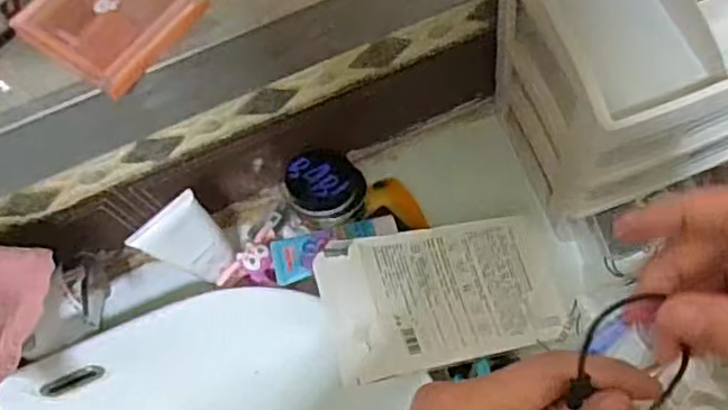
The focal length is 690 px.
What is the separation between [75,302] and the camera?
614 millimetres

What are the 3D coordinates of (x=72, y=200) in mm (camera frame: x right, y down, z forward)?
(-236, -2, 605)

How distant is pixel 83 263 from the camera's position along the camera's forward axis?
623 mm

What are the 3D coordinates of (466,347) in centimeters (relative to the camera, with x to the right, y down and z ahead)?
(8.8, 12.0, 57.0)

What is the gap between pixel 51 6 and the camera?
32.9cm

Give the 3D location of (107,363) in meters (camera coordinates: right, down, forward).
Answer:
(-0.235, 0.149, 0.674)

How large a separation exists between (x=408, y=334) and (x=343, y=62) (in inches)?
9.05

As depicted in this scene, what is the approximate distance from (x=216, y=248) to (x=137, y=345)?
0.137 m

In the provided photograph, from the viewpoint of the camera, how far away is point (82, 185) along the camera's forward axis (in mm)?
590

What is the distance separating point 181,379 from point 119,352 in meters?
0.065

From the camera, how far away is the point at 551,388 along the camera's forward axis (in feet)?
0.883

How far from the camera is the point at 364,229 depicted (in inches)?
25.88

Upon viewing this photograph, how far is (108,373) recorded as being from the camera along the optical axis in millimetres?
676

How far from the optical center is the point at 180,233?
58.1 cm

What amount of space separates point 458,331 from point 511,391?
313 mm

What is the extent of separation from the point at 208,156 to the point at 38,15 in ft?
1.036

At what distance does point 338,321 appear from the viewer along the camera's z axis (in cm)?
59.1
